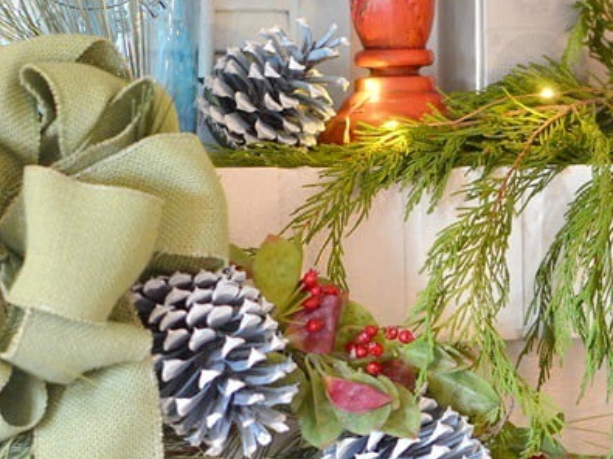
What's your best estimate of how long the frosted pine cone @ (218,358) is, in centimetres? Answer in JSON.
=> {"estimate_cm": 8.8}
